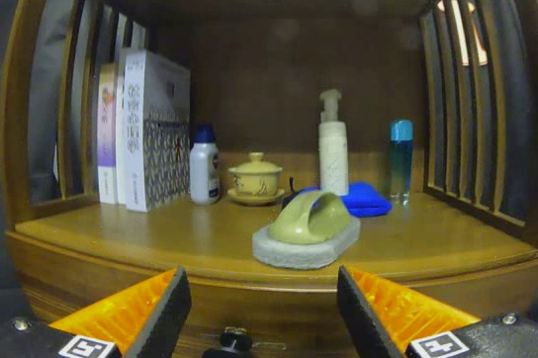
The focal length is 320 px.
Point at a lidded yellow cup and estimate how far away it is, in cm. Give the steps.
Pixel: (254, 179)
Edges: (230, 179), (281, 179)
Size in the image = 281 − 230 = 51 px
True size ≈ 7.4 cm
Depth = focal length × true size ÷ size in the image = 320 × 7.4 ÷ 51 = 46.4 cm
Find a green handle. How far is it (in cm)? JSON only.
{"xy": [307, 229], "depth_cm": 24.7}
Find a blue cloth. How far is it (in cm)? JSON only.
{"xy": [362, 199], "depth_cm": 40.7}
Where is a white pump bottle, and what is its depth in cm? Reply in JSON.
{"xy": [332, 146], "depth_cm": 48.4}
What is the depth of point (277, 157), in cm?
57.7
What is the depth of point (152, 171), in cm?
43.1
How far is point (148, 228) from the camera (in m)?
0.336
